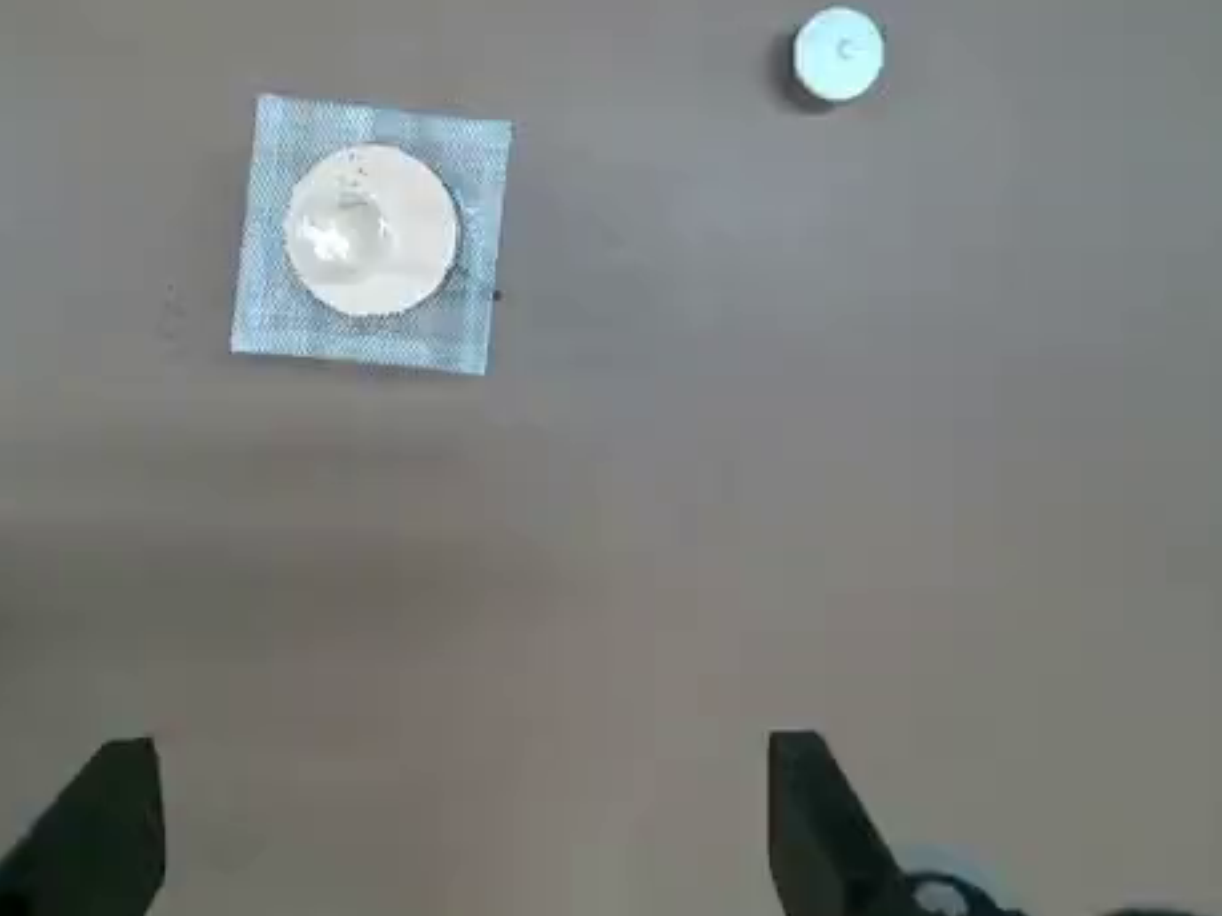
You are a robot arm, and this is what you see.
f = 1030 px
Before I pick it up, is the small white cap wider than 3.9 centimeters? Answer yes or no.
Yes.
how far is the round white disc at pixel (x=374, y=230) from the small white cap at pixel (x=837, y=57) in real life
Roughly 29.4 centimeters.
The round white disc or the small white cap: which one is nearer the camera?
The round white disc.
